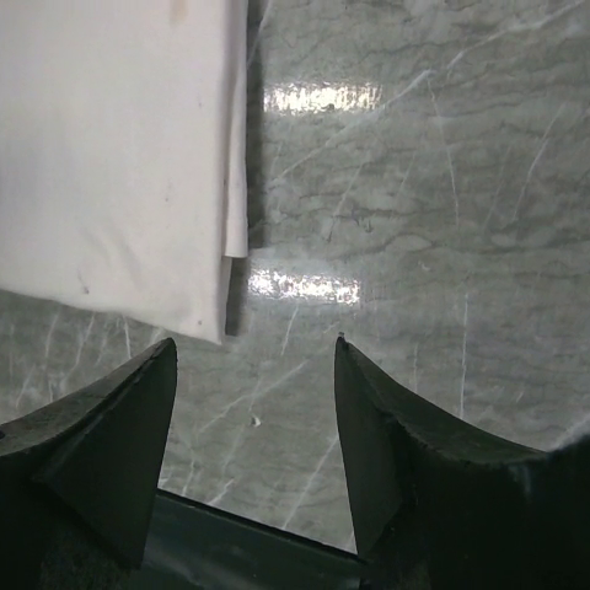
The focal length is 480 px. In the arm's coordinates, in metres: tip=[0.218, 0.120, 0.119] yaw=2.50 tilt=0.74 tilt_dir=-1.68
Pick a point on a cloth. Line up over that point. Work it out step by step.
Cloth: at (95, 196)
Spot straight below the gripper: (354, 280)
Gap right in the image ≈ -0.146 m
Gap up in the image ≈ 0.040 m
Image right, in the arm's axes = (cos(yaw), sin(yaw)) = (cos(2.50), sin(2.50)) = (-0.801, 0.598)
Image up, in the arm's axes = (-sin(yaw), cos(yaw)) = (-0.598, -0.801)
Move = gap right * image right + gap up * image up = -0.146 * (-0.801, 0.598) + 0.040 * (-0.598, -0.801) = (0.093, -0.119) m
Goal = tip + move = (0.218, 0.120) + (0.093, -0.119) = (0.311, 0.001) m
Distance to move = sqrt(0.093^2 + (-0.119)^2) = 0.151 m
Lined up already (within 0.02 m)? 0.151 >= 0.02, so no
